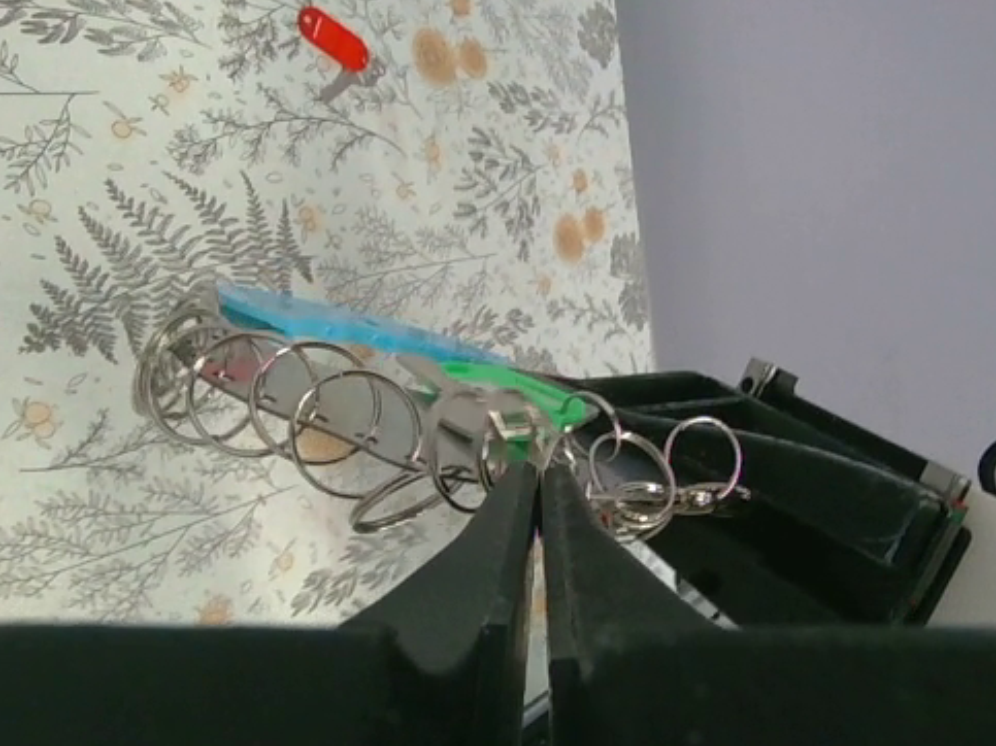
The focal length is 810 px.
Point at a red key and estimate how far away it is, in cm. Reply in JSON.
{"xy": [316, 25], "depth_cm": 47.1}
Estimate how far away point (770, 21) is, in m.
0.725
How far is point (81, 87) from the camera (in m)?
0.367
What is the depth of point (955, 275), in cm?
66.6
